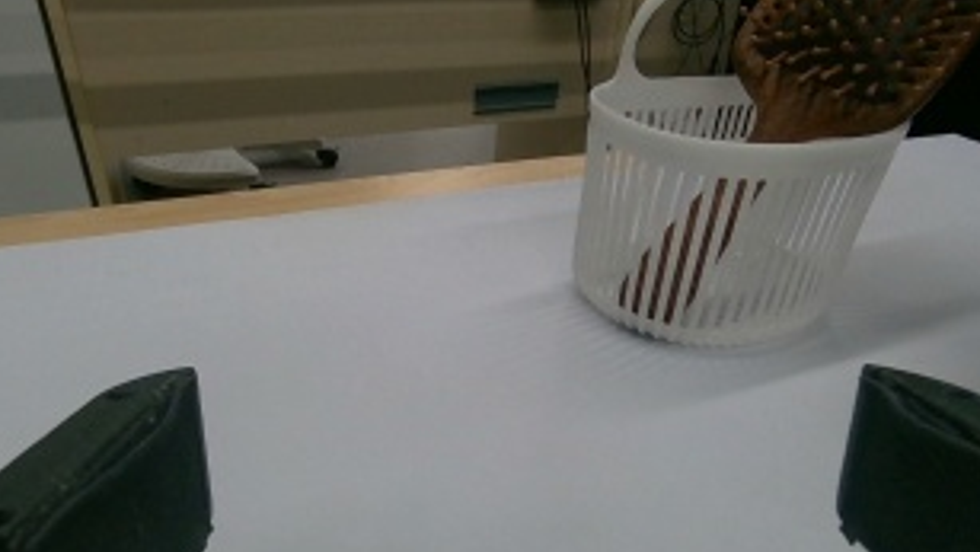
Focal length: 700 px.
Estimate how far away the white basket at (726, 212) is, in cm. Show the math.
True span ≈ 12.1 cm
Edges: (590, 104), (858, 226)
Apparent span = √((858 - 590)² + (226 - 104)²) = 294 px
Distance = focal length × true span / apparent span = 700 × 12.1 / 294 = 28.8 cm
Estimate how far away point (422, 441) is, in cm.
25.0
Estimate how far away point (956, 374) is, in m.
0.297
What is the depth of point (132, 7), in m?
1.181
